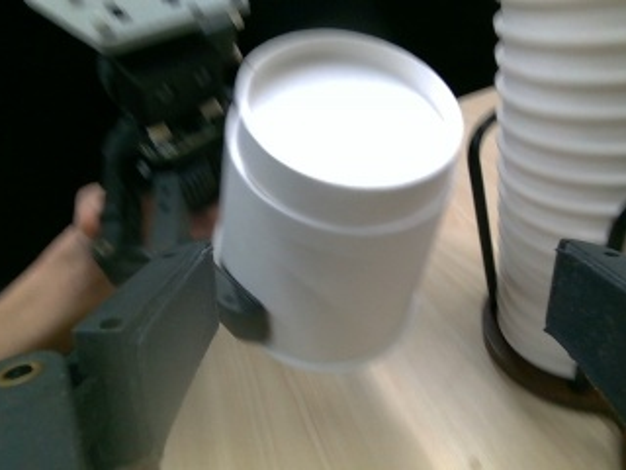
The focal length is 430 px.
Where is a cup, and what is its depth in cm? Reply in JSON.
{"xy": [337, 196], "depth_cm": 9.9}
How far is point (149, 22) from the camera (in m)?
0.164
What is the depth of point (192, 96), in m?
0.192
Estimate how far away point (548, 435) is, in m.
0.206
